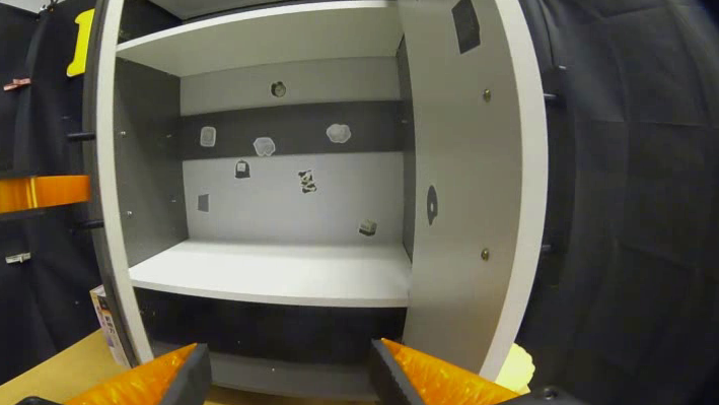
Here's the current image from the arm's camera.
The distance between the lens and the point at (235, 23) is 38.8 cm.
By my estimate, the shoe cabinet at (273, 271) is 50.0 cm from the camera.
From the lens, the point at (314, 205) is about 66.3 cm away.
The real-world distance between the point at (235, 23) and the shoe cabinet at (273, 271) is approximately 44.7 cm.
The point at (406, 77) appears at a camera distance of 50.4 cm.
